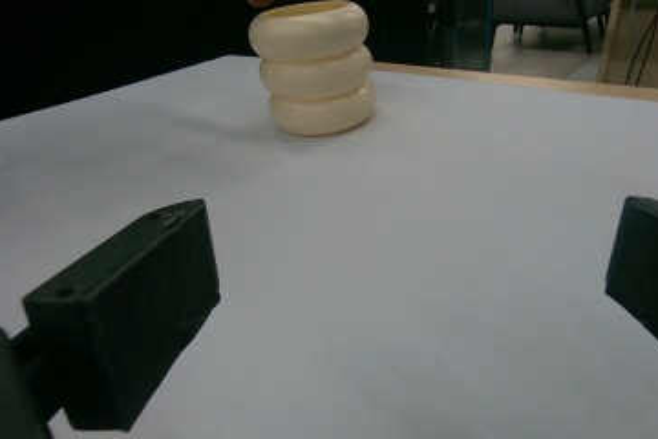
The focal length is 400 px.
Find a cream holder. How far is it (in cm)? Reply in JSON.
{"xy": [307, 35], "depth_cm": 31.0}
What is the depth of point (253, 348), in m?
0.18
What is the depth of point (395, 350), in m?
0.17
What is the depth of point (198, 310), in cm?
8.1
